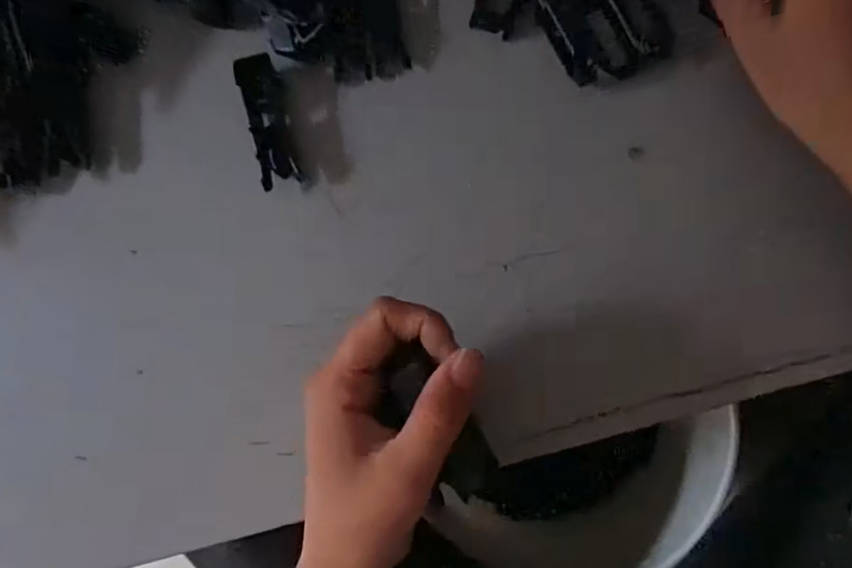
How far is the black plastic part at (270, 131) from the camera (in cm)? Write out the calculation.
Edge pixels: (253, 55), (285, 179)
Real size ≈ 6.5 cm
Size in the image = √((285 − 253)² + (179 − 55)²) = 128 px
Focal length ≈ 580 px
Depth = focal length × real size ÷ size in the image = 580 × 6.5 ÷ 128 = 29.5 cm
